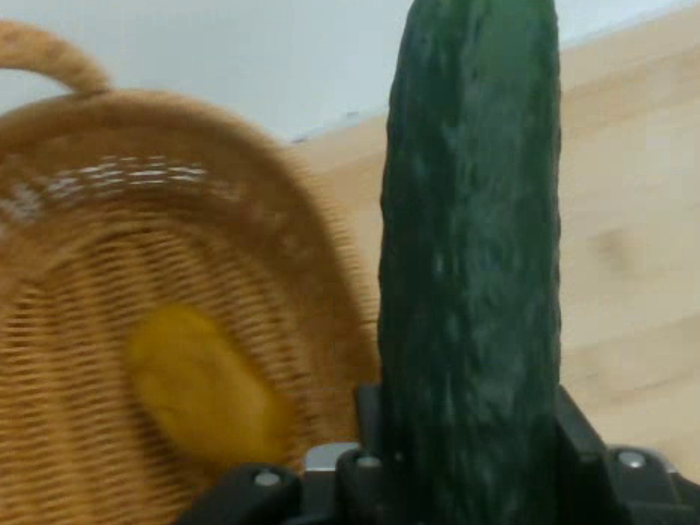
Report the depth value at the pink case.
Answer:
not found
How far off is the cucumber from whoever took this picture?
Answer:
5.8 inches
